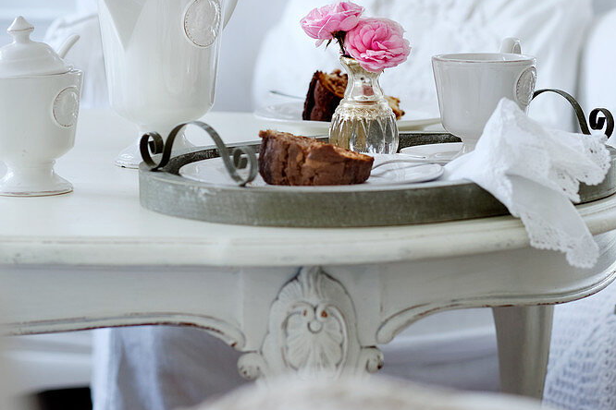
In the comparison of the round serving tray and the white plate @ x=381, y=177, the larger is the round serving tray.
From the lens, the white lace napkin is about 1.42 m away.
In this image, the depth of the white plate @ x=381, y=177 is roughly 1.52 m.
